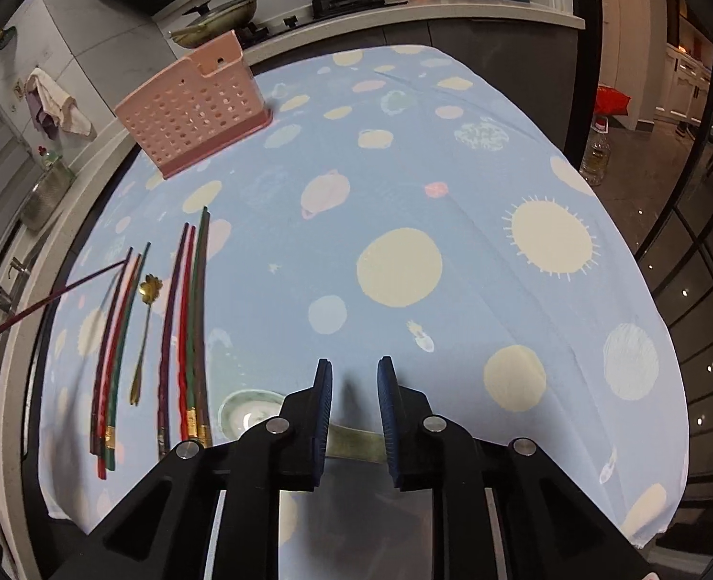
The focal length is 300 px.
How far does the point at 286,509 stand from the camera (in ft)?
0.388

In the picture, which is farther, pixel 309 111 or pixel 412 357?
pixel 309 111

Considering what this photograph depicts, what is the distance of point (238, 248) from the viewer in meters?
0.220

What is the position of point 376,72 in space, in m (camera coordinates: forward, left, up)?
(0.352, -0.030, 0.321)

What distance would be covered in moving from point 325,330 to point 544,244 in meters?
0.147

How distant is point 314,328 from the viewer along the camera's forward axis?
16.8cm

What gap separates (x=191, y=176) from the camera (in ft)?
1.054

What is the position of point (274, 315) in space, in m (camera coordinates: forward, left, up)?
(0.179, 0.051, -0.016)

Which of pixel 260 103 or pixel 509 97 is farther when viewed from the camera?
pixel 509 97

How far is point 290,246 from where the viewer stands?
0.673ft

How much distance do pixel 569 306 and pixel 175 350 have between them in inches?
10.29

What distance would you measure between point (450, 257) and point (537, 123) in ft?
3.196

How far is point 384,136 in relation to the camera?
250mm

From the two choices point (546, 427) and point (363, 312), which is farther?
point (363, 312)

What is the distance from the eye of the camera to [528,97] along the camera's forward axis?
2.213 ft

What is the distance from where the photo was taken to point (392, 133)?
0.251m

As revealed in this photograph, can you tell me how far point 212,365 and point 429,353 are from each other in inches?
5.30
